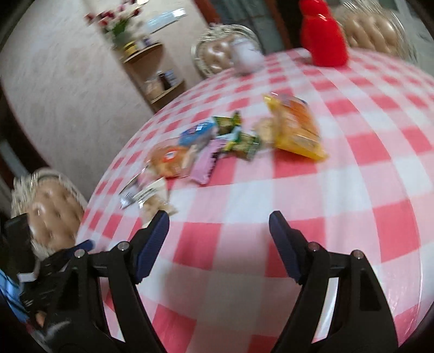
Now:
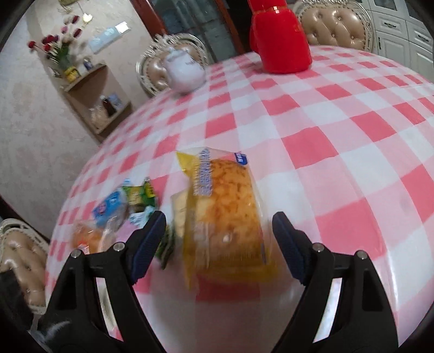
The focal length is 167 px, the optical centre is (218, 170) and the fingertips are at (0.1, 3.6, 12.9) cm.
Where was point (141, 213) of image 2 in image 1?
[228, 134]
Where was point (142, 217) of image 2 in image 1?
[230, 136]
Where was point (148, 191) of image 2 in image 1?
[236, 120]
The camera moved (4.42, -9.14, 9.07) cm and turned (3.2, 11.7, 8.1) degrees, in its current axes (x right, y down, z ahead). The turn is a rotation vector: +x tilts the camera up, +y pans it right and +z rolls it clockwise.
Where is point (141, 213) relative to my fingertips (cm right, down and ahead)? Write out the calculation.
Same point in image 1: (228, 134)
Lens distortion: too large to triangulate
Depth by eye ≈ 17.5 cm
Right of the camera ≈ -9.0 cm
Down from the camera ≈ 5.0 cm
From the fingertips = (right, down, depth) − fingertips = (-9.0, 5.0, 17.5) − (0.1, 3.6, 12.9) = (-9.1, 1.4, 4.6) cm
If I closed now, would that point be between the fingertips? no
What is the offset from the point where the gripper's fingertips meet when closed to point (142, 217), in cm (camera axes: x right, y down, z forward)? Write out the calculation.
Same point in image 1: (230, 136)
Lens distortion: too large to triangulate
Depth by eye ≈ 17.0 cm
Right of the camera ≈ -8.6 cm
Down from the camera ≈ 5.3 cm
From the fingertips = (right, down, depth) − fingertips = (-8.6, 5.3, 17.0) − (0.1, 3.6, 12.9) = (-8.7, 1.7, 4.1) cm
If I closed now, would that point be between the fingertips? no
